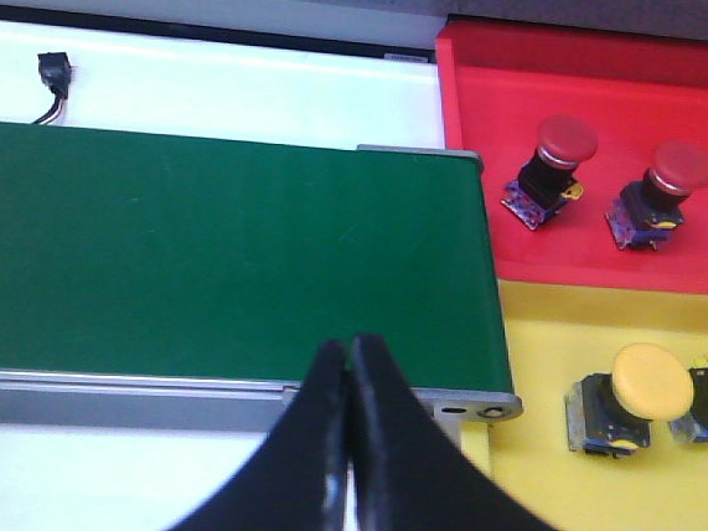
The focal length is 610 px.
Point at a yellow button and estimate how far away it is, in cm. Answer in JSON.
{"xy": [652, 385], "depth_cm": 28.6}
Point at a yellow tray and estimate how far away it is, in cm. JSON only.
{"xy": [567, 331], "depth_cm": 38.5}
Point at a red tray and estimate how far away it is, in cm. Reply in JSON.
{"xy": [646, 91], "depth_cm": 53.1}
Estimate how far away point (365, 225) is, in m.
0.339
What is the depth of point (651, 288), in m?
0.374
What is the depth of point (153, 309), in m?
0.296
